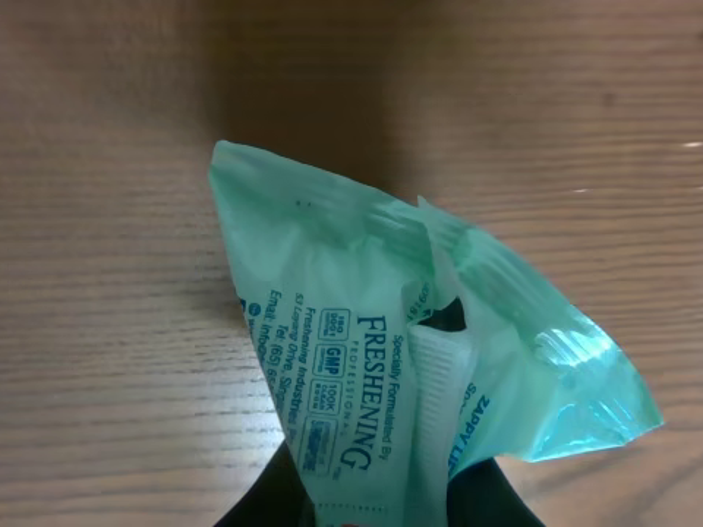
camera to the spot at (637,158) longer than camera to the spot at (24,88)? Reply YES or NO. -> YES
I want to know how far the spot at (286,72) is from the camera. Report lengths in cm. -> 14.6 centimetres
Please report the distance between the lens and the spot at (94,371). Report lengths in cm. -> 16.6 centimetres
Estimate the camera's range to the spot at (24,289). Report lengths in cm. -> 15.7 centimetres
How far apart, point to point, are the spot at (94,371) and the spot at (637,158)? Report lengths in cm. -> 20.3 centimetres
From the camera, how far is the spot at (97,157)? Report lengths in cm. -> 14.8 centimetres
